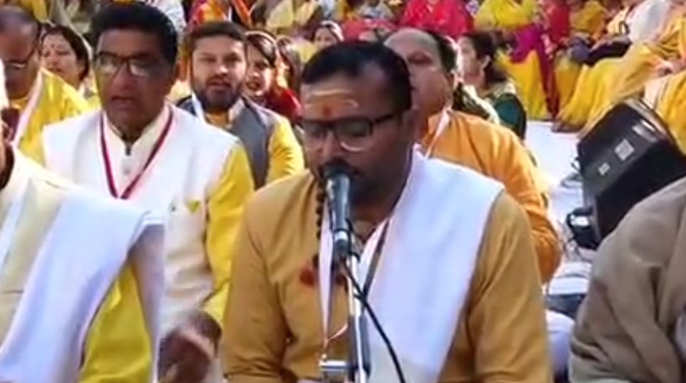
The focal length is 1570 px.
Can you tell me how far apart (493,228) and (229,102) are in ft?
7.34

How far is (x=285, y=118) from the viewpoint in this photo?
221 inches

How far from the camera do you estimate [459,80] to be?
18.9 feet

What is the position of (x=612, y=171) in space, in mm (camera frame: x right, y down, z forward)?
(955, -71, 5665)

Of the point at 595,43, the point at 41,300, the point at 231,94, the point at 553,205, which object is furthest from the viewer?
the point at 595,43

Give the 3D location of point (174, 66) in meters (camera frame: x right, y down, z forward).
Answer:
(-0.48, -0.36, 4.49)

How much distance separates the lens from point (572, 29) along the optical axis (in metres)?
15.9

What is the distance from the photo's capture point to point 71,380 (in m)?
3.09

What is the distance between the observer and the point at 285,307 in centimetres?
328

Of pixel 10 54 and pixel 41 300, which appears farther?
pixel 10 54

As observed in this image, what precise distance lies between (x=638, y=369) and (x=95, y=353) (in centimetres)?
114

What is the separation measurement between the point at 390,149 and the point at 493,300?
0.36 metres

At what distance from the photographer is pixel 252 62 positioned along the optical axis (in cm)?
625

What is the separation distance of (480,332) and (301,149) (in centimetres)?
193

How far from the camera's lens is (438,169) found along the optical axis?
3.24 meters

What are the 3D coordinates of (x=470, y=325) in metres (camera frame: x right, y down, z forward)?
(0.26, 0.27, 3.19)

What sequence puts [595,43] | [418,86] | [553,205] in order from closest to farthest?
1. [418,86]
2. [553,205]
3. [595,43]

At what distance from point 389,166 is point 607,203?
2588 mm

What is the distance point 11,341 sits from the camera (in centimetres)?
304

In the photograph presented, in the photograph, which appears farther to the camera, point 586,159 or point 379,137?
point 586,159

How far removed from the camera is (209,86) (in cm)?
524

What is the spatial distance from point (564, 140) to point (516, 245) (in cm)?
860

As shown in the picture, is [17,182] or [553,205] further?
[553,205]
